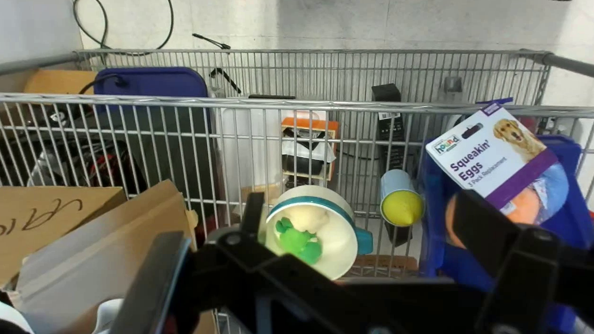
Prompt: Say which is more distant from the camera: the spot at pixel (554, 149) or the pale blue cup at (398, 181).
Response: the pale blue cup at (398, 181)

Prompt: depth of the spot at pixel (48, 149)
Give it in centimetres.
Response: about 63cm

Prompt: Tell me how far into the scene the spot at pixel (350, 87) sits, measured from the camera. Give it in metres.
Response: about 1.01m

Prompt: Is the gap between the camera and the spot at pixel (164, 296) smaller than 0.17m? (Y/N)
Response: Y

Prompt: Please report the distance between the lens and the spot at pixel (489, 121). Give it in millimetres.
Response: about 316mm

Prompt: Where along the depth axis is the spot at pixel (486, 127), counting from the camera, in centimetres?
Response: about 31cm

